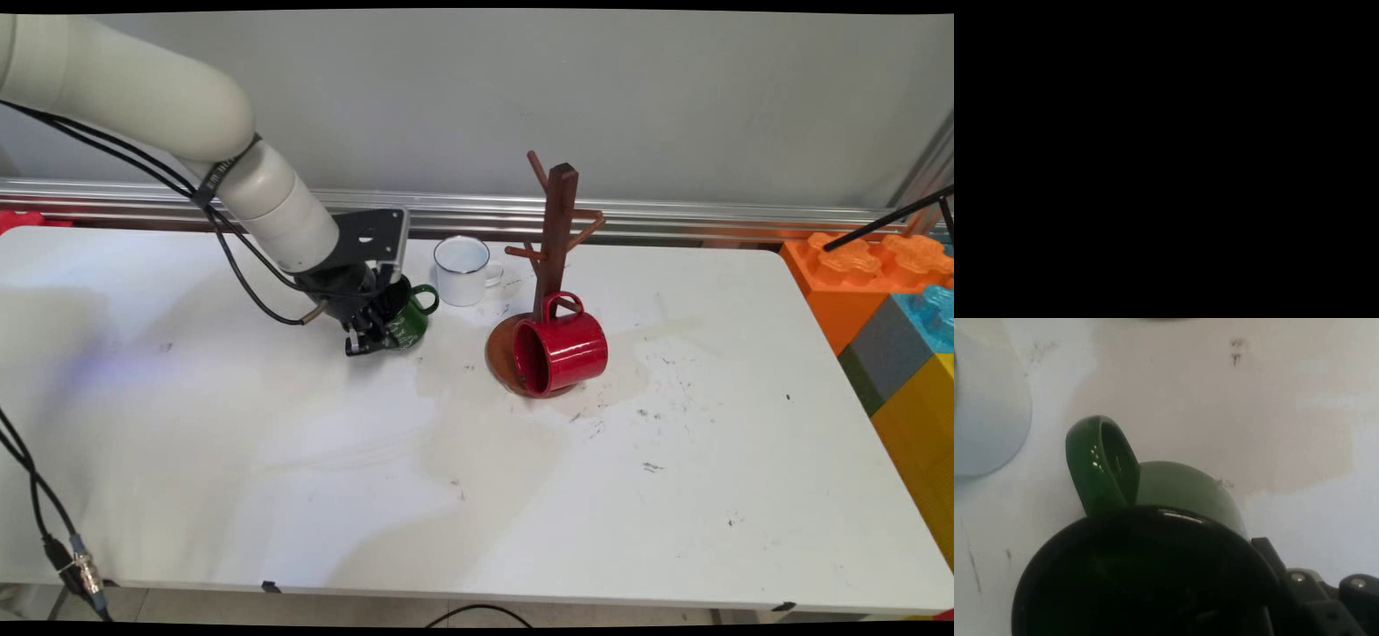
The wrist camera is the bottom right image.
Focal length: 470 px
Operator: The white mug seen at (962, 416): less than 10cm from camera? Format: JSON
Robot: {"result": false}
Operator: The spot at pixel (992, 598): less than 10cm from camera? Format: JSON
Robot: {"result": false}
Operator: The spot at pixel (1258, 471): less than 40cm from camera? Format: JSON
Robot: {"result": true}
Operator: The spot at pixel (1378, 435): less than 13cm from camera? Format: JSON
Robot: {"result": false}
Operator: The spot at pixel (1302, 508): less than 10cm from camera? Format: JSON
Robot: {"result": false}
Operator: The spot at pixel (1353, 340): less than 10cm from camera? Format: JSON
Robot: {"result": false}
